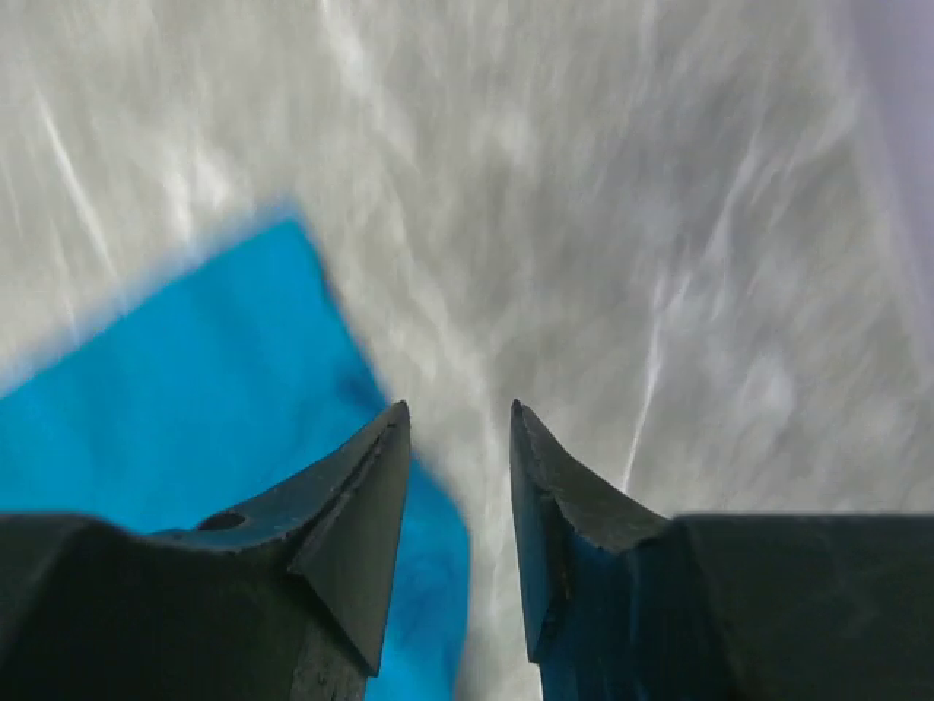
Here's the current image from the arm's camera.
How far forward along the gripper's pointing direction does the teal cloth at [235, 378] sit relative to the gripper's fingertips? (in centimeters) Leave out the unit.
3.6
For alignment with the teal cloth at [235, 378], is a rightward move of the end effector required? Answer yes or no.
No.
